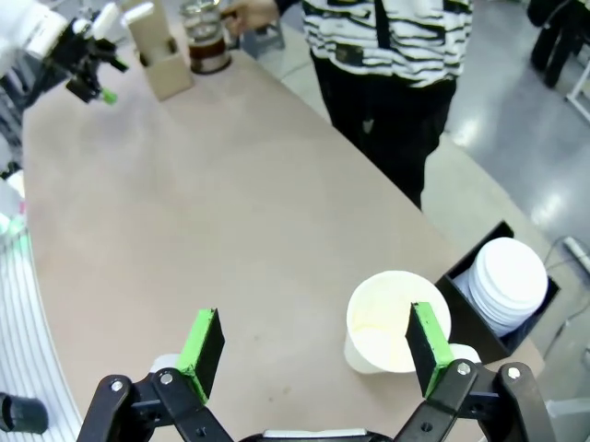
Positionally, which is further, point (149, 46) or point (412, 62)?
point (149, 46)

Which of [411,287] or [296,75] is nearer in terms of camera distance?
[411,287]

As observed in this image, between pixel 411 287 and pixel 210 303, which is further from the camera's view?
pixel 210 303

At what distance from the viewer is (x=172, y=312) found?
433 mm

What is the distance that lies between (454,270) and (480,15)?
3930 millimetres

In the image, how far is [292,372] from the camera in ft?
1.287

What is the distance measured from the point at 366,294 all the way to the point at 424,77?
1.300ft

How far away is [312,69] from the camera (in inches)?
87.22

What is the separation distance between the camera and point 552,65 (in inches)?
74.72

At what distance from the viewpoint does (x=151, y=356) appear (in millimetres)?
403

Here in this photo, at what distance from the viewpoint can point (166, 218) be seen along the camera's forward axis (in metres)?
0.507

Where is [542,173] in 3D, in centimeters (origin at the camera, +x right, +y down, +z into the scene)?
(147.4, -32.5, 160.3)

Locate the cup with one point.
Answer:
(395, 318)

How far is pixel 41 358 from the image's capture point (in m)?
0.524

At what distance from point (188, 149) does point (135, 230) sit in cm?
17.8

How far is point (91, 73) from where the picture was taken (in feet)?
1.577

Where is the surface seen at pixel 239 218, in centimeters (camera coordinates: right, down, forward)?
(-8.5, -1.4, 50.3)

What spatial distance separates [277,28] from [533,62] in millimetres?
2258
